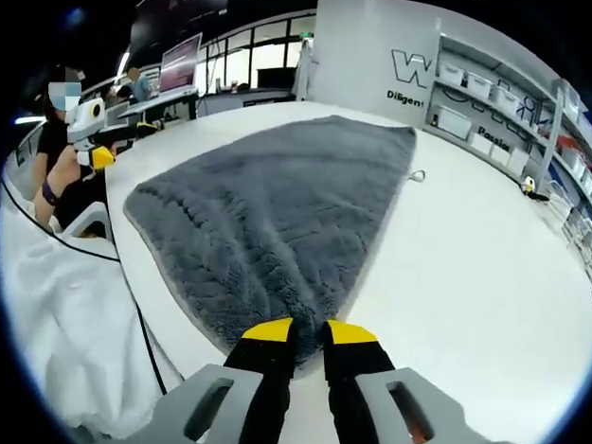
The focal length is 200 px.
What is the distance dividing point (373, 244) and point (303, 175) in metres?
0.136

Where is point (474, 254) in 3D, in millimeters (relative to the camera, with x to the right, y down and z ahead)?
(217, 37, 171)

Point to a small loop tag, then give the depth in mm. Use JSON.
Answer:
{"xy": [417, 175], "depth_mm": 324}

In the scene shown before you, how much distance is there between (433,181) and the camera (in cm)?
31.7

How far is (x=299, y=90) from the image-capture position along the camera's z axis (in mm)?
2262

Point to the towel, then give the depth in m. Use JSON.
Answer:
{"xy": [275, 202], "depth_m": 0.213}

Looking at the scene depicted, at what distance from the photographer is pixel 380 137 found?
1.534 ft

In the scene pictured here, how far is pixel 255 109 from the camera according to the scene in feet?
2.557

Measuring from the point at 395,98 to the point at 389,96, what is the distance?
0.084 meters

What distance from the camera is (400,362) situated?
0.095m

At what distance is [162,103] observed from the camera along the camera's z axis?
19.33 inches

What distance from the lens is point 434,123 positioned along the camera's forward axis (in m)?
1.652

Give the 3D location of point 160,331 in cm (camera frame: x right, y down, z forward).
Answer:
(-9.7, 7.6, 10.2)

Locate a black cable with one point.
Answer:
[147, 341]

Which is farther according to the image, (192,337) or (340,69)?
(340,69)

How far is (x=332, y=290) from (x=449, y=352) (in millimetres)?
109

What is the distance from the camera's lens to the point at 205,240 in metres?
0.165

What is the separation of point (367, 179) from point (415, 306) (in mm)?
195

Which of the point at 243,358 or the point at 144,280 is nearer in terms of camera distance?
the point at 243,358

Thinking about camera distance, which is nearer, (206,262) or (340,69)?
(206,262)
